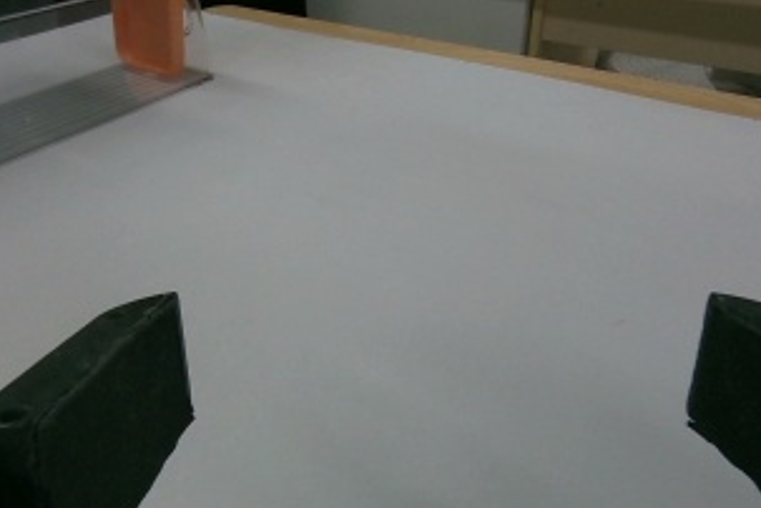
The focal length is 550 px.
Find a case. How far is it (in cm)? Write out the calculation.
Position in the image: (151, 23)
Edges: (114, 27), (189, 27)
Span in pixels = 189 - 114 = 75 px
Physical span ~ 5.2 cm
Distance = focal length * physical span / span in pixels = 550 * 5.2 / 75 = 38.1 cm
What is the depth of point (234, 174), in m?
0.302
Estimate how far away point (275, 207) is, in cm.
27.6
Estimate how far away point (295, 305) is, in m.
0.221
